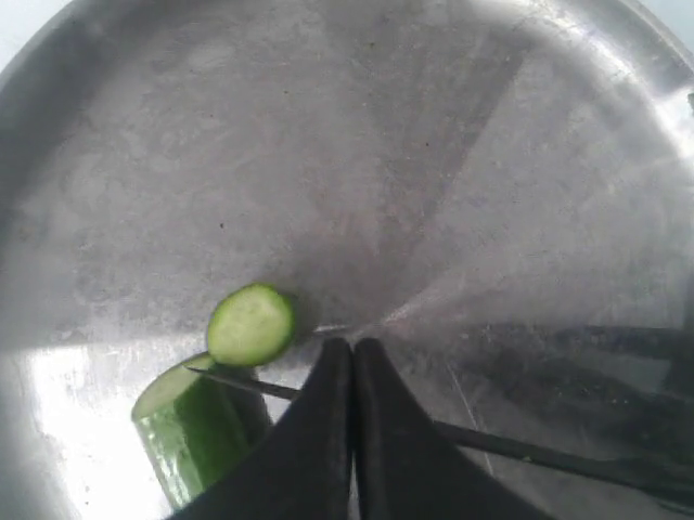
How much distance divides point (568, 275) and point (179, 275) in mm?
121

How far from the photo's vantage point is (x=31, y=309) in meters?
0.158

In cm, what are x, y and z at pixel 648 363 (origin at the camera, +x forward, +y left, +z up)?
(16.9, -9.5, -4.0)

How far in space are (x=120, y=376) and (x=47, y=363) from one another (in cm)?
2.1

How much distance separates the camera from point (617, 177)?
0.567 feet

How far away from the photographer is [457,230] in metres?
0.169

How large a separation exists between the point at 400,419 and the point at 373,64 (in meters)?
0.121

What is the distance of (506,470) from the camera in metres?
0.163

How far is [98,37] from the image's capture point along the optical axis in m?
0.159

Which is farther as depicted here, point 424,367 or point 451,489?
point 424,367

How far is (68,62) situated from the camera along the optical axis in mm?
158

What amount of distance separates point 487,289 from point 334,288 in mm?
48

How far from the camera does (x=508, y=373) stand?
6.54 inches

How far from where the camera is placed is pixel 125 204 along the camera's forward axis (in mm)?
163

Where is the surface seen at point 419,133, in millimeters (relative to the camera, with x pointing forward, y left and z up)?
(170, -24, 33)

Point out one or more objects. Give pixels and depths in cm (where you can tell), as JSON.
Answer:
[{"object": "round slice", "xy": [251, 323]}, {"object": "thin black knife", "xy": [522, 449], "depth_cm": 16.4}]

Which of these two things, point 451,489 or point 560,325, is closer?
point 451,489
